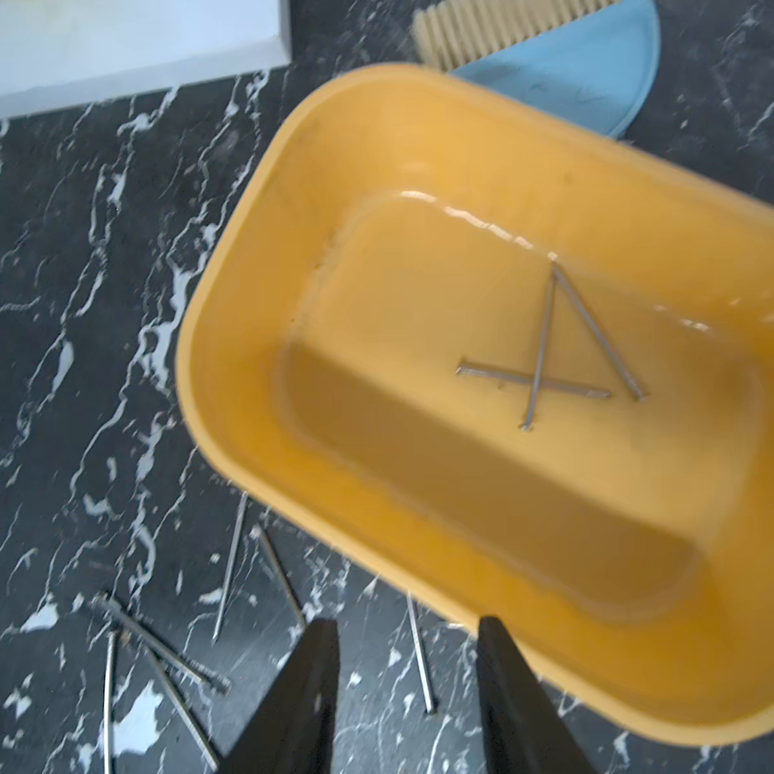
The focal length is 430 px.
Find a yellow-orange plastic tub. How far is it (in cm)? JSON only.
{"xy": [671, 533], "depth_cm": 19.8}
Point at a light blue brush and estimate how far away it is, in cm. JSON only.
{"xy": [568, 57], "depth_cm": 22.8}
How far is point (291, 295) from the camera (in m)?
0.219
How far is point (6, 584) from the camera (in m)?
0.241
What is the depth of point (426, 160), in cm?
20.5
